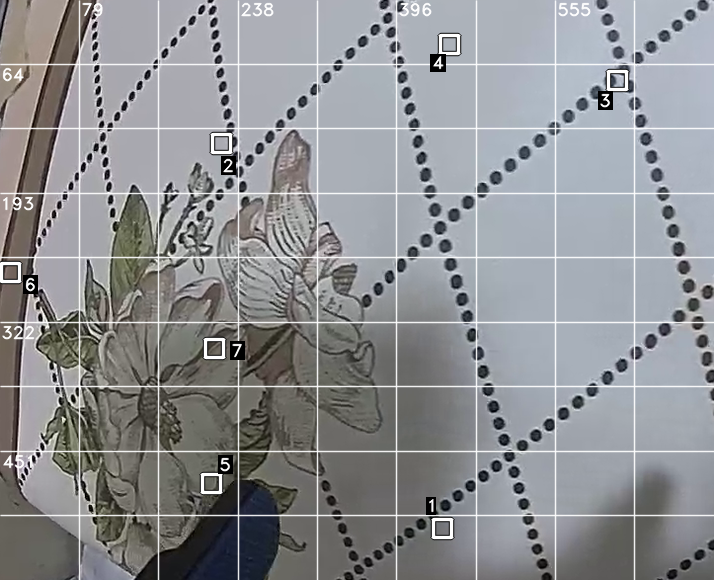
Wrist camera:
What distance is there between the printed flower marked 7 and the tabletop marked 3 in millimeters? roughly 142mm
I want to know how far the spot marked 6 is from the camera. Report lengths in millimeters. roughly 233mm
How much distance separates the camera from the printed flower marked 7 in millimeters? roughly 190mm
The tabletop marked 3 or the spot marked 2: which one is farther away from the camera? the spot marked 2
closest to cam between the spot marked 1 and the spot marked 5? the spot marked 1
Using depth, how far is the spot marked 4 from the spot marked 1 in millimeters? roughly 135mm
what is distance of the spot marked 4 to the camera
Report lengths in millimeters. roughly 154mm
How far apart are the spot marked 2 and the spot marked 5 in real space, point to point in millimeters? roughly 109mm
